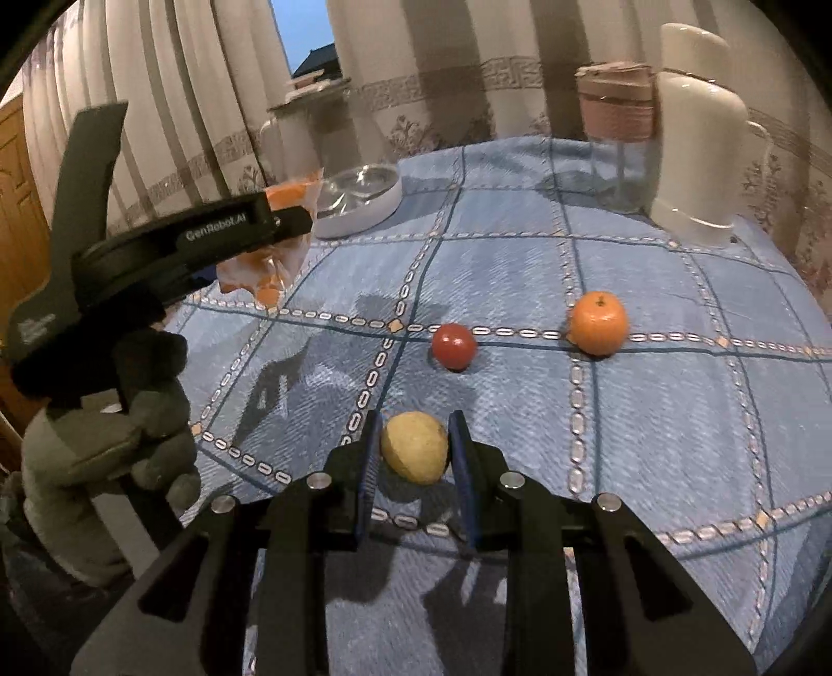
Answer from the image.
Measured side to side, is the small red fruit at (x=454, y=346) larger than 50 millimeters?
No

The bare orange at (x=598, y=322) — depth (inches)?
6.4 inches

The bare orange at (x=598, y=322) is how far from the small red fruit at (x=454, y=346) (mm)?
88 millimeters

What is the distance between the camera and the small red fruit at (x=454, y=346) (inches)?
7.5 inches

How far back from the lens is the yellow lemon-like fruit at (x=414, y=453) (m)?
0.105 meters

